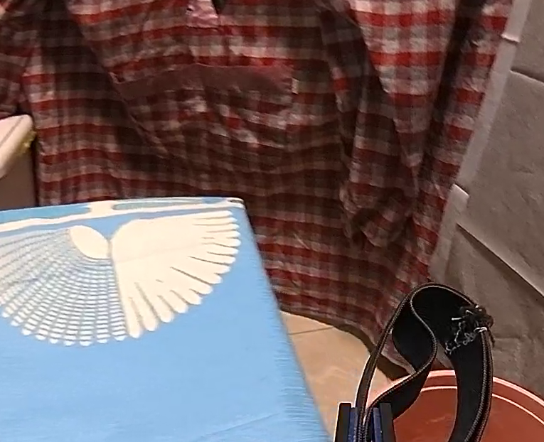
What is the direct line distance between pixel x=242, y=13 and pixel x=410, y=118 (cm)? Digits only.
29.2

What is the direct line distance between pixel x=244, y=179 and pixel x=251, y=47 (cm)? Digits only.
21.3

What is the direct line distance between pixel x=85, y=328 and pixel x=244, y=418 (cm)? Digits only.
15.6

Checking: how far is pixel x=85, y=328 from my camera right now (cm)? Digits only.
32.4

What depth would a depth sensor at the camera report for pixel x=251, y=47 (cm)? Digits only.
59.7

